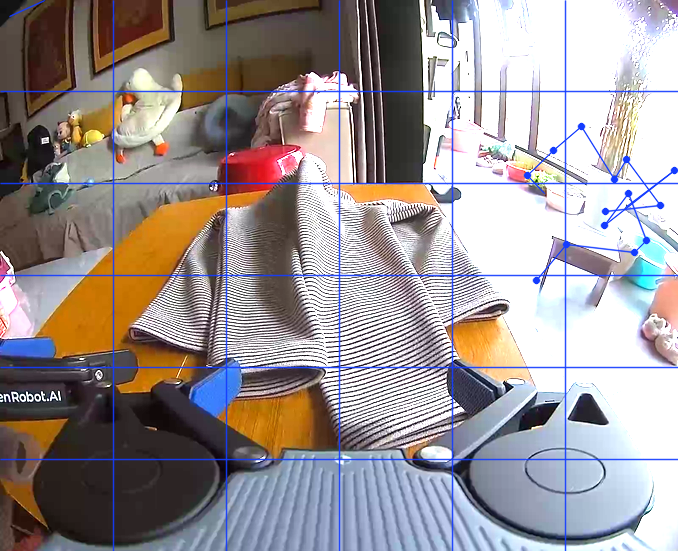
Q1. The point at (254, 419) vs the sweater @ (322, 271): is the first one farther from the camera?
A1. No.

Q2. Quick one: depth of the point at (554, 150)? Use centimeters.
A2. 217.8

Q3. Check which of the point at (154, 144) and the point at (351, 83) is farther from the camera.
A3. point at (154, 144)

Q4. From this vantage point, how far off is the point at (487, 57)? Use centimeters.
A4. 278.6

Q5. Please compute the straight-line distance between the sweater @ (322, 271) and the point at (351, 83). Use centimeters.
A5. 109.4

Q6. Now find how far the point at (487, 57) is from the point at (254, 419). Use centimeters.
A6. 427.7

